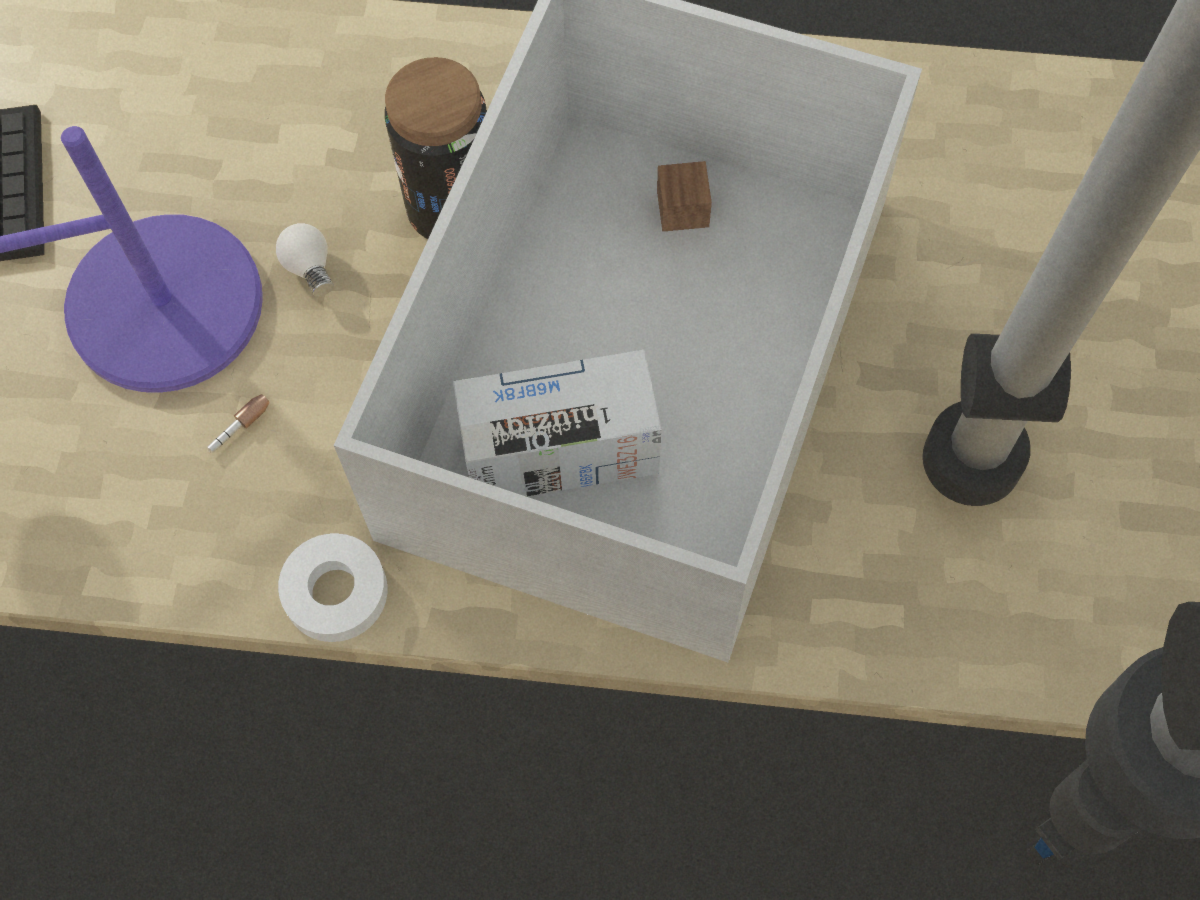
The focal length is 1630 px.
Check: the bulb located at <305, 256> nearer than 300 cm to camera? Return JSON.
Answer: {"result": true}
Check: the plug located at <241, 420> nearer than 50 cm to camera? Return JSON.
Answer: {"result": false}
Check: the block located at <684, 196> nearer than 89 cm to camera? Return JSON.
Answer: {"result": false}
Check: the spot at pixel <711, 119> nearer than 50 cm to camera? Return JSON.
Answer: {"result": false}
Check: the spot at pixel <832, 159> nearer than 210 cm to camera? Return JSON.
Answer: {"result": true}
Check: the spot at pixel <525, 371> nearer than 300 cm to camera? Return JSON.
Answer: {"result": true}
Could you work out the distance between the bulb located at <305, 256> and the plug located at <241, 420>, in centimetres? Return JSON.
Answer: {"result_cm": 13.0}
